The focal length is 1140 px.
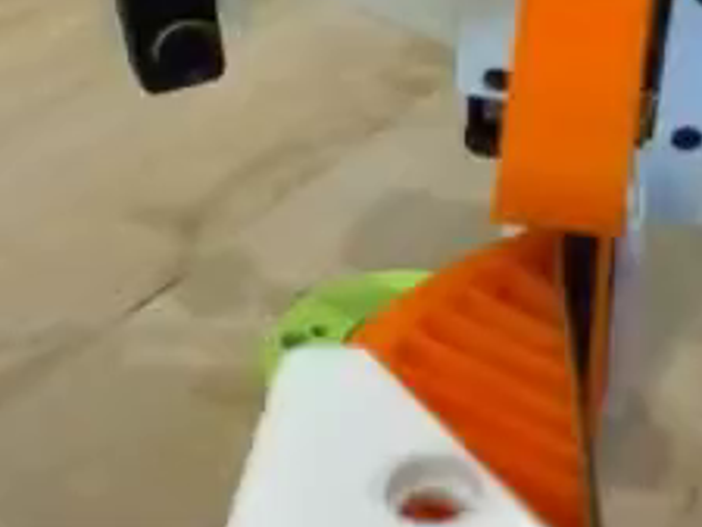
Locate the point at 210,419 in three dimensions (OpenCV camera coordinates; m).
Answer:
(-0.044, 0.051, 0.393)

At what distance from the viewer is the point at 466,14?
0.875ft

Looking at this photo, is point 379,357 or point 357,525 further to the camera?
point 379,357

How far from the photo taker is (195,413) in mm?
395

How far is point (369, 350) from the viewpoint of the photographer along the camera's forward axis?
13.4 centimetres

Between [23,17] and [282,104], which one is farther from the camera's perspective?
[23,17]

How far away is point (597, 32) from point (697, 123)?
137 mm

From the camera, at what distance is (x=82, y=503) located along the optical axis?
36.9 centimetres

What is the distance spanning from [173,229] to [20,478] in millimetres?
128

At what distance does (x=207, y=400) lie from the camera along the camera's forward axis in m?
0.400

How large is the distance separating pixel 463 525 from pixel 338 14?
21.21 inches

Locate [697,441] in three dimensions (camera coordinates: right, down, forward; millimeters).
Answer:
(116, 60, 371)

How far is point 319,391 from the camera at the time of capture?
12.4cm

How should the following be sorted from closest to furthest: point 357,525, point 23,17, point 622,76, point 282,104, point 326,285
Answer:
point 357,525 → point 622,76 → point 326,285 → point 282,104 → point 23,17

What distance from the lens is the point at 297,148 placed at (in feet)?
1.699

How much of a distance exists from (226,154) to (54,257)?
89mm

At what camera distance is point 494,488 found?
4.26 inches

